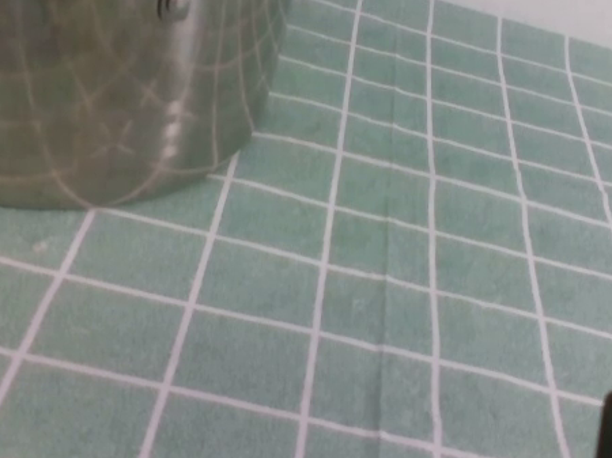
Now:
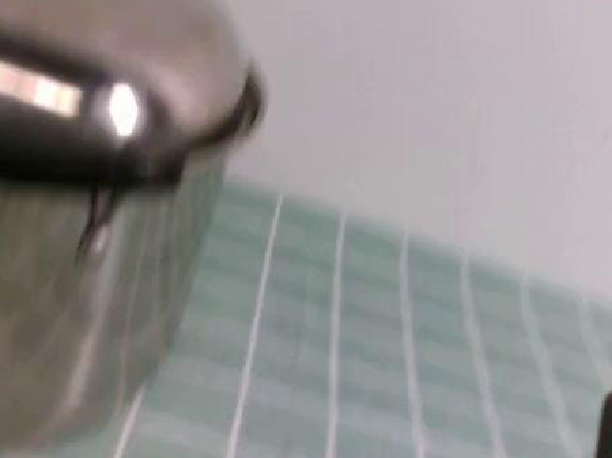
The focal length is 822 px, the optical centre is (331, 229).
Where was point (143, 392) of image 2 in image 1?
[235, 162]
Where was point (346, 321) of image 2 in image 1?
[439, 101]
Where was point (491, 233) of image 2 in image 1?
[595, 8]
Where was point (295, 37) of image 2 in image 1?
out of view
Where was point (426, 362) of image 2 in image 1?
[526, 139]
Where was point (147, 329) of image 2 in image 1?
[235, 96]
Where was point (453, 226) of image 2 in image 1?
[552, 3]
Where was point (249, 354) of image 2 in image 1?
[340, 132]
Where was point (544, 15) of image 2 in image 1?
out of view
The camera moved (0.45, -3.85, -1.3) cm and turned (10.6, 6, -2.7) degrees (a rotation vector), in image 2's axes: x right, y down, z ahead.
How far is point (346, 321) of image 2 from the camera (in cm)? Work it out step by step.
Same point in image 1: (439, 101)
Lens distortion: small
Without the rotation = (439, 101) rotated by (-10.6, -6, 2.7) degrees = (354, 258)
Disparity in y = 258 - 321 = -63 px
Pixels from centre = 258 - 229 = 29 px
Depth = (focal length · move down - pixels from centre · move ahead) / disparity = (822 · (-3.85) - 29 · (-1.3)) / (-63) = (-3164.7 - (-37.7)) / (-63) = -3127 / (-63) = 49.6 cm
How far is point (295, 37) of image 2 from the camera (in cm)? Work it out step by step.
Same point in image 1: out of view, so can't triangulate
Estimated depth ≈ 54.0 cm
